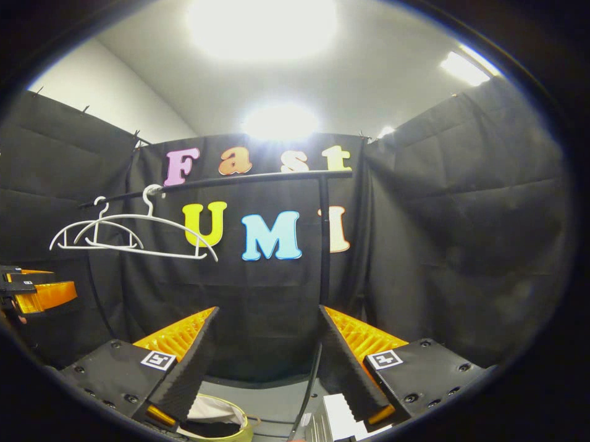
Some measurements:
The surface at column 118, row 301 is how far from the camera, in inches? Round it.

30 in.

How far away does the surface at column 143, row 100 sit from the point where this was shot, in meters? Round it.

1.41 m.

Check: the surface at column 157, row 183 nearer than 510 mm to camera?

No.

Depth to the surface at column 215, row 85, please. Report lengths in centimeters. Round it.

167 cm.

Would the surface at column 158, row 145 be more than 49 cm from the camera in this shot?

Yes.

